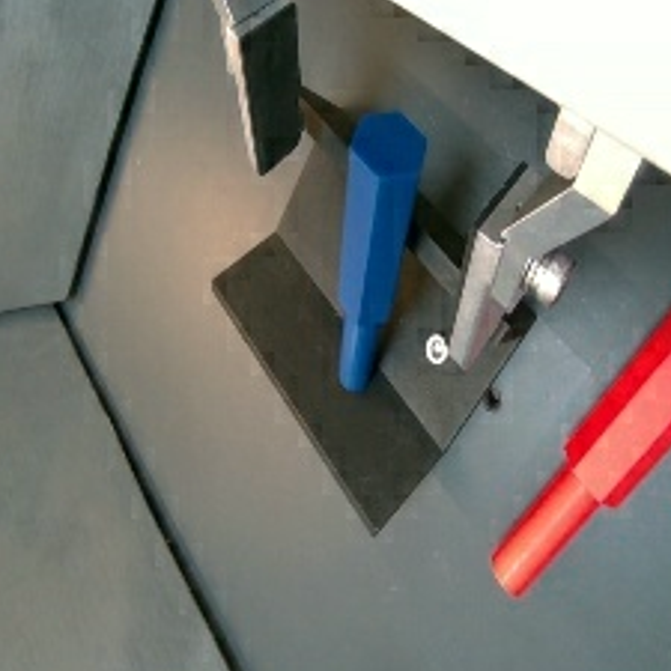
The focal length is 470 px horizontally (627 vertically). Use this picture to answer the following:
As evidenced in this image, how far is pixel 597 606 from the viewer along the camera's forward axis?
0.582ft

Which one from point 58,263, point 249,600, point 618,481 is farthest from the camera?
point 58,263

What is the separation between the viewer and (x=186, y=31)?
0.285 meters

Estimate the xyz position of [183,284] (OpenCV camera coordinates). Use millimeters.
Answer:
(-98, -25, 299)

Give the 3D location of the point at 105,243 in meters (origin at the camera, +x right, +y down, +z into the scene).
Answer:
(-0.171, -0.052, 0.344)

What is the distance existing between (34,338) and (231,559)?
0.719ft

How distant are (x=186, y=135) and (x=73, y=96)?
0.289 ft

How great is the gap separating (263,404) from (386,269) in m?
0.136

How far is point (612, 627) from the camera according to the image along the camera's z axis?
17.5 centimetres

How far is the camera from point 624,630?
173 millimetres

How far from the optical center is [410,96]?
20.9cm

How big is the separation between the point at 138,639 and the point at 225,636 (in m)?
0.053

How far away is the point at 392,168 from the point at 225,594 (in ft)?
0.800

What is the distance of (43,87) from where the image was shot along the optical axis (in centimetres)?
30.5

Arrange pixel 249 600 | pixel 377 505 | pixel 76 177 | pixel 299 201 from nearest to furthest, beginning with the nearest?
pixel 377 505, pixel 299 201, pixel 249 600, pixel 76 177

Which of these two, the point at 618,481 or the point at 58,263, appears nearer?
the point at 618,481

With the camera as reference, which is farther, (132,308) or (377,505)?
(132,308)

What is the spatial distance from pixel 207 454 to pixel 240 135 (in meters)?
0.148

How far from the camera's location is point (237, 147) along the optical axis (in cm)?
26.7

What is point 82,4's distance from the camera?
28.7 centimetres

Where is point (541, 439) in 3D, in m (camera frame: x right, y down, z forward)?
(0.083, 0.031, 0.186)

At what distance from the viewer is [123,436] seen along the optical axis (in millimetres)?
345

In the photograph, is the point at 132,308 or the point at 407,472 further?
the point at 132,308
